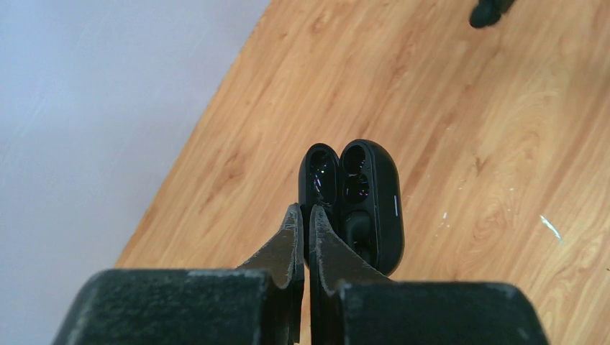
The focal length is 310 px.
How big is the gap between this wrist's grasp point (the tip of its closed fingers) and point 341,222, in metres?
0.017

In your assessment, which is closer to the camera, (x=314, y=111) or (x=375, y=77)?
(x=375, y=77)

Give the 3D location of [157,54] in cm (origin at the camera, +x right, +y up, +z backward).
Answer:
(-25.8, 20.5, -52.2)

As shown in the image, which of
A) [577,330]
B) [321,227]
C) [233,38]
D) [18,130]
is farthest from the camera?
[233,38]

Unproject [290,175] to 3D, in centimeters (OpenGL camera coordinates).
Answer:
(-3.2, 0.0, -49.7)

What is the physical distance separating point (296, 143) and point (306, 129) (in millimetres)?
28

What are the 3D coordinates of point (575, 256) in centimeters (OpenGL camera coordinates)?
(27.1, -8.3, -31.6)

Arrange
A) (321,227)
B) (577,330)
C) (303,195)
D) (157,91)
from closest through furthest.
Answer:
1. (321,227)
2. (303,195)
3. (577,330)
4. (157,91)

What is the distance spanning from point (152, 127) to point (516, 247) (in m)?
0.586

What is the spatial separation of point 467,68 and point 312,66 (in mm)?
248

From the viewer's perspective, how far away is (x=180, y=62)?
0.556 m

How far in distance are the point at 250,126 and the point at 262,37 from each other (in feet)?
0.649

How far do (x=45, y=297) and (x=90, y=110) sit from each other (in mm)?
341

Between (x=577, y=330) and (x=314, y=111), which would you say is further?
(x=314, y=111)

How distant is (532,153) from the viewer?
0.359 metres

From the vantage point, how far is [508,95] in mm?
390

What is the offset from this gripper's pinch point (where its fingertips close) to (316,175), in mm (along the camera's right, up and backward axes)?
(4, 17, -1)

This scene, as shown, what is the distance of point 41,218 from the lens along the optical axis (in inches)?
19.09

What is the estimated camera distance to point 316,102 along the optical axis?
518mm

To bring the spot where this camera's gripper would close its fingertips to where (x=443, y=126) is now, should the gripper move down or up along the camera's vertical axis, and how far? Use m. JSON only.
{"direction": "up", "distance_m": 0.083}

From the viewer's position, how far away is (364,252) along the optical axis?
136 millimetres

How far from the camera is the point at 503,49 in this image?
1.341 feet

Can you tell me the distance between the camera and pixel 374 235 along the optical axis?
0.445 feet

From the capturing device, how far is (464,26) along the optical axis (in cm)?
44.3

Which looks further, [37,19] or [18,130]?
[18,130]

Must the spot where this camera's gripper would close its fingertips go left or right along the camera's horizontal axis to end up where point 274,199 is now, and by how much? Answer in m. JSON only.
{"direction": "left", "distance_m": 0.056}

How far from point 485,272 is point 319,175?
0.963 ft
